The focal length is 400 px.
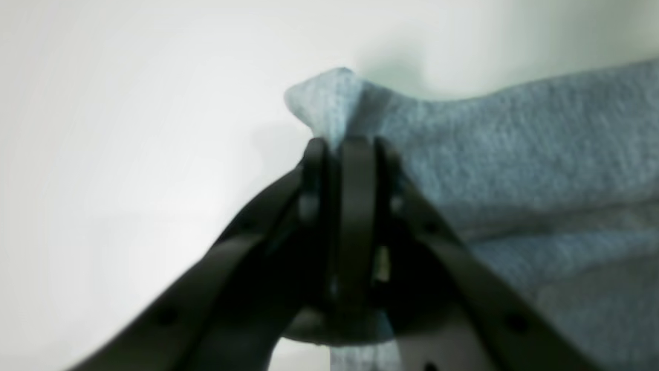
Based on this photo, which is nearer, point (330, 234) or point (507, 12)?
point (330, 234)

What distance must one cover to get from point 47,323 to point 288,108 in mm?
143

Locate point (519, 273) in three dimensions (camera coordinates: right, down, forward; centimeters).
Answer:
(7.3, 3.3, 15.0)

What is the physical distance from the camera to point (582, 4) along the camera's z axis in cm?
17.9

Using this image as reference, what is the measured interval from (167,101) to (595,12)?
200 millimetres

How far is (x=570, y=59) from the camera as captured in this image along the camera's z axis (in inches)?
7.04

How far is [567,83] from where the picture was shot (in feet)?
0.500

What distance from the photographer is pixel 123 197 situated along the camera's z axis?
0.185 metres

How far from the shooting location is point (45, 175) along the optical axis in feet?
0.608

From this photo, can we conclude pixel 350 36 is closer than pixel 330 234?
No

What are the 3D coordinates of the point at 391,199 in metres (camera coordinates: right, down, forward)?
(0.015, 0.003, 0.097)

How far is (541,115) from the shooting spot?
15.2 centimetres

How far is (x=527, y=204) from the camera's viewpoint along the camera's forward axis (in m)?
0.148

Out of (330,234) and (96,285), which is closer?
(330,234)

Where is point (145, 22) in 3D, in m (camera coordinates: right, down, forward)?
(-0.083, -0.073, 0.186)

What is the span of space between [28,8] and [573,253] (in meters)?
0.256

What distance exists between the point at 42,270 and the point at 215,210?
0.264 feet

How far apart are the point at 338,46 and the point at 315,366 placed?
142mm

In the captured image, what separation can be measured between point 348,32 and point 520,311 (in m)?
0.150

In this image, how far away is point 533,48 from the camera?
7.08 inches

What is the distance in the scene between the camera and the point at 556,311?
5.96 inches
